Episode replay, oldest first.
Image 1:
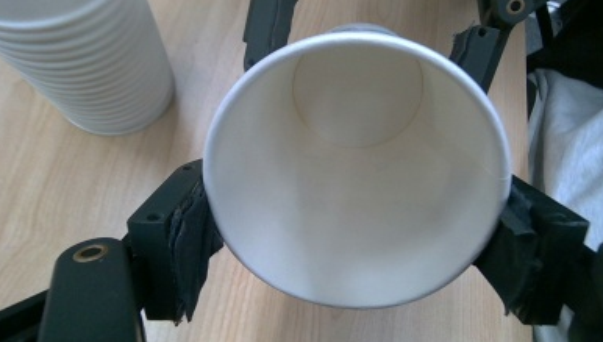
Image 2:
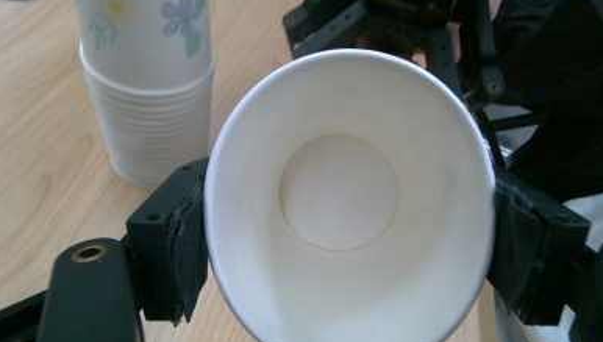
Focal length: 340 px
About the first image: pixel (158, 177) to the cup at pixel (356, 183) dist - 13.4 cm
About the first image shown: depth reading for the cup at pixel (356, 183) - 12.9 cm
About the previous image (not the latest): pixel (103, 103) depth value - 18.1 cm
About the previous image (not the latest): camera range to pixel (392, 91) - 13.0 cm
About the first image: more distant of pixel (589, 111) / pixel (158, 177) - Pixel (589, 111)
